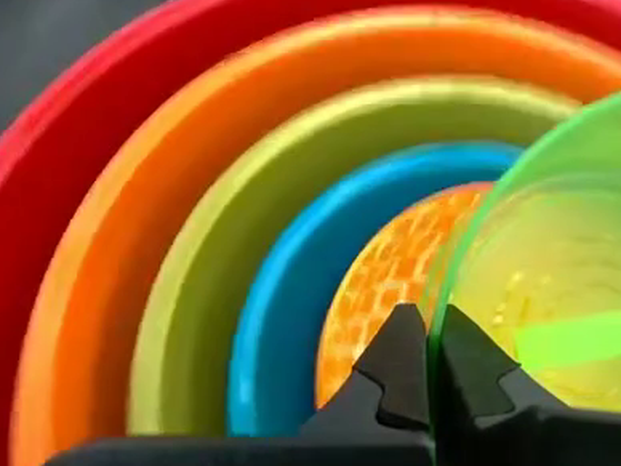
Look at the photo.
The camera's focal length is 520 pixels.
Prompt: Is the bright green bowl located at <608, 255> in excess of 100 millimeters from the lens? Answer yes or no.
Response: yes

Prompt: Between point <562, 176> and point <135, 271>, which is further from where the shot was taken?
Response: point <135, 271>

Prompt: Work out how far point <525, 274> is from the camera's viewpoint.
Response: 132 millimeters

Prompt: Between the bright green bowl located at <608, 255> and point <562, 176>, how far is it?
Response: 26 millimeters

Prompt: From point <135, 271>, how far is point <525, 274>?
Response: 117 millimeters

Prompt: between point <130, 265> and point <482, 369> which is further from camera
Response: point <130, 265>

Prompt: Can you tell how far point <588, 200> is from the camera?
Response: 132 millimeters

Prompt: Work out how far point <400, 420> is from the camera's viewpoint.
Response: 60 millimeters

